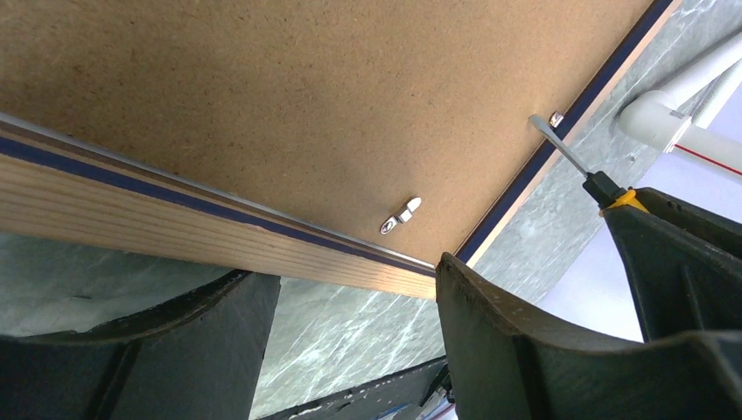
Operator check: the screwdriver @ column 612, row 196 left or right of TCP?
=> It's right for the screwdriver @ column 612, row 196.
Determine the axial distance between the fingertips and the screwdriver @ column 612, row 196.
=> It's 4.2 cm.
